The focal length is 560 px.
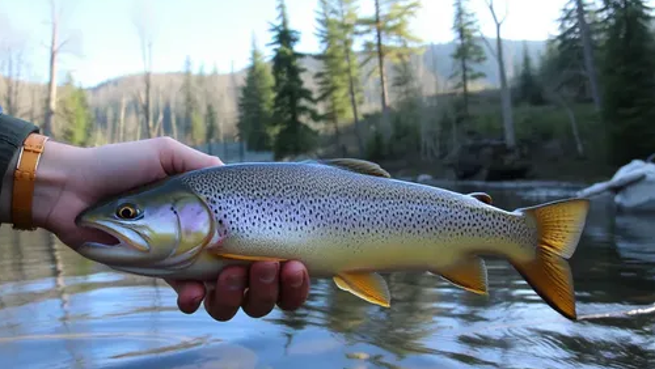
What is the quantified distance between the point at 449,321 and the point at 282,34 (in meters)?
47.1

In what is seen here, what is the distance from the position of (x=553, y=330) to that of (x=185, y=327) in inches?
136

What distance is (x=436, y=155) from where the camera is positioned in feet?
159

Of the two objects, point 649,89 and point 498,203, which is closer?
point 498,203

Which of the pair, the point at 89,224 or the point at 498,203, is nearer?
the point at 89,224

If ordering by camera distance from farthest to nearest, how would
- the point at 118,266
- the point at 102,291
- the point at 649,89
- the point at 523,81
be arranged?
the point at 523,81 → the point at 649,89 → the point at 102,291 → the point at 118,266

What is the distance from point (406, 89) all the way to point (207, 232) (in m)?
63.6

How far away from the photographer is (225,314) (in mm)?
2537

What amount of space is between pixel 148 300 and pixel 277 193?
14.7ft

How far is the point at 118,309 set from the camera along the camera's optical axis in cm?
586

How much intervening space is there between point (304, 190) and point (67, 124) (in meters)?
81.8

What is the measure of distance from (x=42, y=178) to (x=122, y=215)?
63 cm

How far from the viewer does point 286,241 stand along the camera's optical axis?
2.37 meters

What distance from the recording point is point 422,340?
196 inches

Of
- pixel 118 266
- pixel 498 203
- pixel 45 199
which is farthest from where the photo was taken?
pixel 498 203

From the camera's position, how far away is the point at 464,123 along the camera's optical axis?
164 feet

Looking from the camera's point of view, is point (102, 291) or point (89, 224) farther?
point (102, 291)

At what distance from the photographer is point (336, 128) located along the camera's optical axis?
184ft

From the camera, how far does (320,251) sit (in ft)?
7.98

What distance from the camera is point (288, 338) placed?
4946mm

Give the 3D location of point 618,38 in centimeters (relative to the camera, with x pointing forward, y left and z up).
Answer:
(3086, -1554, 780)

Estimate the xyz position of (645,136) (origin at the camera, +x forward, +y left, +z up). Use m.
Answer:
(29.74, -16.32, 2.46)

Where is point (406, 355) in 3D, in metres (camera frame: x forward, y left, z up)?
(4.55, -0.64, -1.38)
